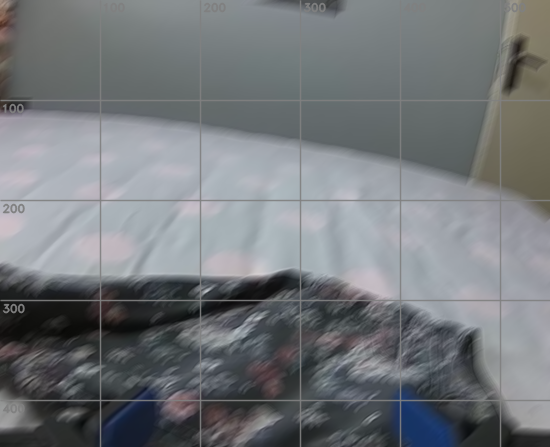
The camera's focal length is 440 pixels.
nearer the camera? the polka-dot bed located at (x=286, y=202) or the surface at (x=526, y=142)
The polka-dot bed located at (x=286, y=202) is closer.
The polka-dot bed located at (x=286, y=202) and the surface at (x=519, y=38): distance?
It's about 65.5 inches.
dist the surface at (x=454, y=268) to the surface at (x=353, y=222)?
6.4 inches or so.
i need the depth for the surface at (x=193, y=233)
About 19.8 inches.
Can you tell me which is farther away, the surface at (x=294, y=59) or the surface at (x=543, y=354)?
I'd go with the surface at (x=294, y=59).
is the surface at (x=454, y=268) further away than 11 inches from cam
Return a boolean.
true
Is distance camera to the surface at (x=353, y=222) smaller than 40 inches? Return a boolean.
true
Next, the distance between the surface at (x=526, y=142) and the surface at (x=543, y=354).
Best guess: 69.2 inches.
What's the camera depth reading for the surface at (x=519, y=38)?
It's about 65.4 inches away.
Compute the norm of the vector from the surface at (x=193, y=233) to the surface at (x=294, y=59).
~62.1 inches
